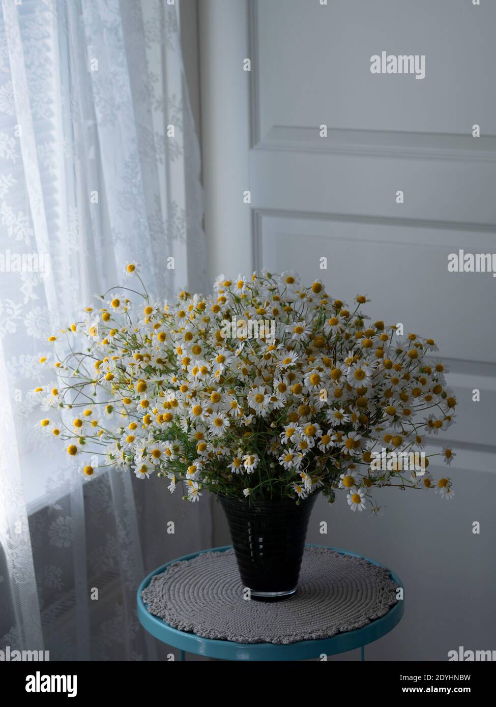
What's the depth of the spot at (1, 138) in this frame? Don't use digits.

one hundred ninety-seven centimetres

Estimate depth: the beige knitted placemat at (280, 621). Don't use digits.

one hundred ninety-one centimetres

depth from camera for the bouquet of chamomile flowers at (248, 393)
Don't use digits.

one hundred seventy-seven centimetres

Give the 3D distance separating the bouquet of chamomile flowers at (248, 393) and the spot at (470, 532). Don't use digits.

eighty-three centimetres

The black glass vase at (269, 543) is it farther from camera than the spot at (470, 532)?

no

